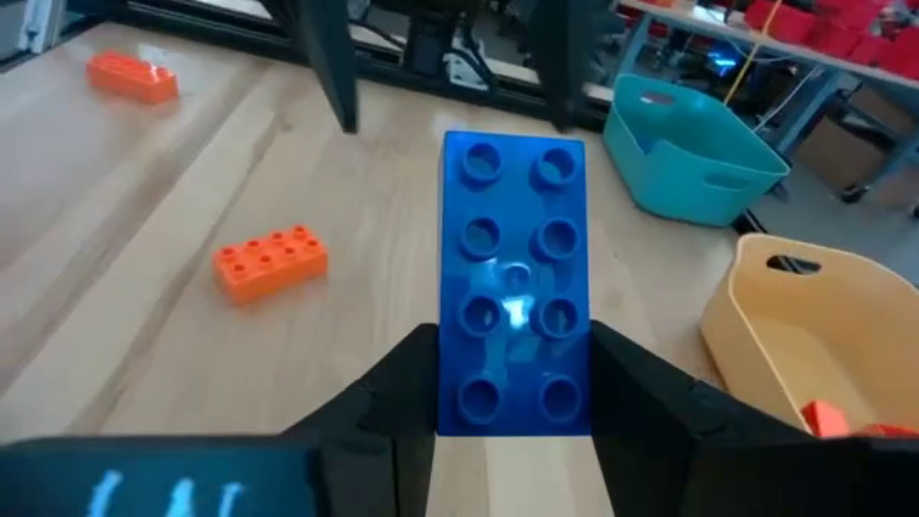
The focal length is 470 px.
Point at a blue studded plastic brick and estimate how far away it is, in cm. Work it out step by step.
Location: (514, 315)
Edge pixels: (513, 137), (513, 434)
Apparent size = 434 - 137 = 297 px
Real size ≈ 6.5 cm
Depth = focal length × real size / apparent size = 470 × 6.5 / 297 = 10.3 cm
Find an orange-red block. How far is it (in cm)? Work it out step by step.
Location: (269, 263)
Edge pixels: (218, 280), (321, 245)
Apparent size = √((321 - 218)² + (280 - 245)²) = 109 px
Real size ≈ 6.3 cm
Depth = focal length × real size / apparent size = 470 × 6.3 / 109 = 27.2 cm
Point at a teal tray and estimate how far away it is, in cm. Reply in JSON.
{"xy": [697, 165], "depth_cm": 42.6}
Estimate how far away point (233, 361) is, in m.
0.252
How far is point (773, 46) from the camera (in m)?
2.018
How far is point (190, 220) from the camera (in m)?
0.320
